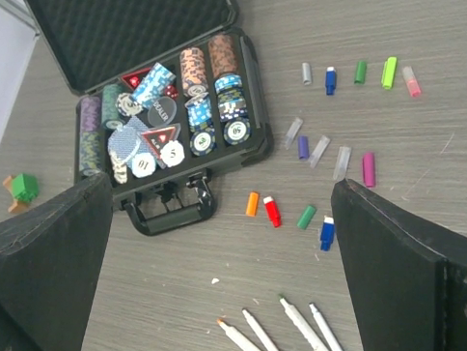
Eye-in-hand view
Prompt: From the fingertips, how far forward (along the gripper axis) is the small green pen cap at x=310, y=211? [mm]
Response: The small green pen cap at x=310, y=211: 183mm.

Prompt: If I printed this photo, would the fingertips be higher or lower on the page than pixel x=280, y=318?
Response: The fingertips are higher in the photo.

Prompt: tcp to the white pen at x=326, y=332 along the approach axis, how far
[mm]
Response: The white pen at x=326, y=332: 49mm.

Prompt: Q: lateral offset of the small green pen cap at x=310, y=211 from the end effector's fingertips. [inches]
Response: 4.1in to the right.

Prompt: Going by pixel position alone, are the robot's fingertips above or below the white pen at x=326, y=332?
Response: The robot's fingertips appear above the white pen at x=326, y=332 in the frame.

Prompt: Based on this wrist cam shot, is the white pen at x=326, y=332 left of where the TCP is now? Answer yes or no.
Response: no

